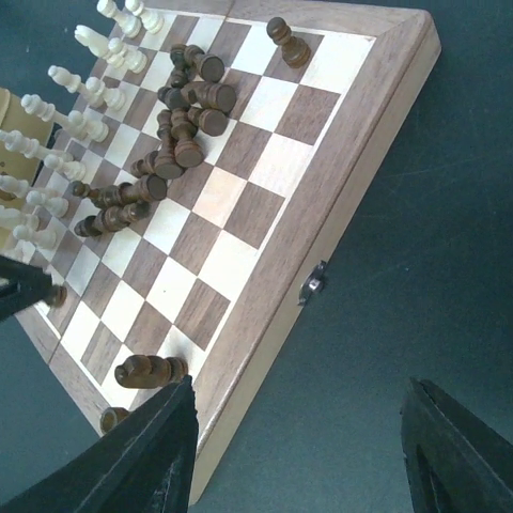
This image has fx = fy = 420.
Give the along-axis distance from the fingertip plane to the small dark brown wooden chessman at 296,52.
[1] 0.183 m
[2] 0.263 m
1
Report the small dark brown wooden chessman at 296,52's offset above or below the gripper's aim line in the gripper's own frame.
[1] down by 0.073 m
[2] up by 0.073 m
2
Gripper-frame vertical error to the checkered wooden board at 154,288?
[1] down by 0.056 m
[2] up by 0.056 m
1
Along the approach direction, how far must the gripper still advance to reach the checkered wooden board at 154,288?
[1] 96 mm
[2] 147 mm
2
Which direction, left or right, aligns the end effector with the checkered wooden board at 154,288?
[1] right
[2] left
2
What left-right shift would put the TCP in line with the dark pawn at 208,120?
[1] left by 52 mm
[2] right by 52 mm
1
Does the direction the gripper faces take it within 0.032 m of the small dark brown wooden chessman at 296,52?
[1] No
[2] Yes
1
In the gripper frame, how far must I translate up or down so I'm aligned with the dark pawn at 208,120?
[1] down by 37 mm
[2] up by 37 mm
2
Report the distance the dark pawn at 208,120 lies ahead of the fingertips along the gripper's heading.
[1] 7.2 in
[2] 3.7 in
1
